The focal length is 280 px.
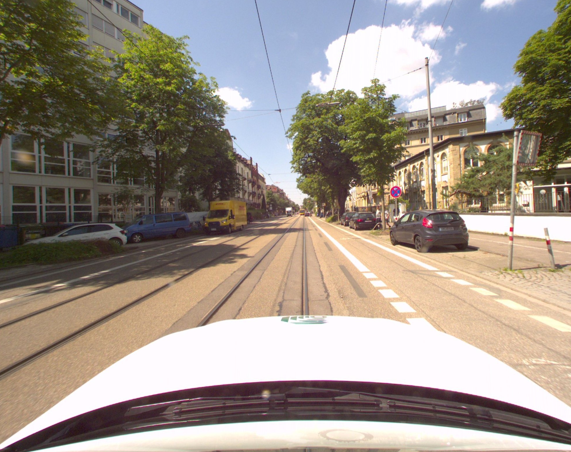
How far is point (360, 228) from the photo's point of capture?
23.8 m

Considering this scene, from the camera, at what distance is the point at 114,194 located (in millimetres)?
30427

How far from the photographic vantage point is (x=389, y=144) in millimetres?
14748

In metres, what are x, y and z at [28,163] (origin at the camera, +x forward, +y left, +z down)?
(24.89, 21.72, -5.29)

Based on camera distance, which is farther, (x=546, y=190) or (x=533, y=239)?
(x=546, y=190)

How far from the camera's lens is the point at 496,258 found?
25.0 feet

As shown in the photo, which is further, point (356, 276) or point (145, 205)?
point (145, 205)

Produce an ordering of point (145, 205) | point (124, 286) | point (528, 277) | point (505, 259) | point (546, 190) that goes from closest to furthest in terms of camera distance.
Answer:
point (528, 277) < point (124, 286) < point (505, 259) < point (546, 190) < point (145, 205)

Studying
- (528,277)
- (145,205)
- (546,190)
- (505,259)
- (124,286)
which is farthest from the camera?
(145,205)

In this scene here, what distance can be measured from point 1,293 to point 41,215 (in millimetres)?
19427

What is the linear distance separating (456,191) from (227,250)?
681 inches

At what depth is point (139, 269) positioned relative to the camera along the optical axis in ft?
29.1

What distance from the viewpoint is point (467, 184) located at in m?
20.2

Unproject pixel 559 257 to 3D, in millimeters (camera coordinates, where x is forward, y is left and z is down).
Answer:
(7071, -7200, 811)

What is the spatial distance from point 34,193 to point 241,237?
1621 cm

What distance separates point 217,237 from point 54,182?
13969 mm

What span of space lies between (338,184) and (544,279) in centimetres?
3036

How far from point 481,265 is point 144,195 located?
34021mm

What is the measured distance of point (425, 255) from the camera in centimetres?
905

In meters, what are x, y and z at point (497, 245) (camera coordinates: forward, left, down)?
(9.69, -7.56, 0.67)

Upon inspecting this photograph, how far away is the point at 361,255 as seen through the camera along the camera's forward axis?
9216 mm

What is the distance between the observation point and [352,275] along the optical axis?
653cm

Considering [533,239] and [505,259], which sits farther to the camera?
[533,239]
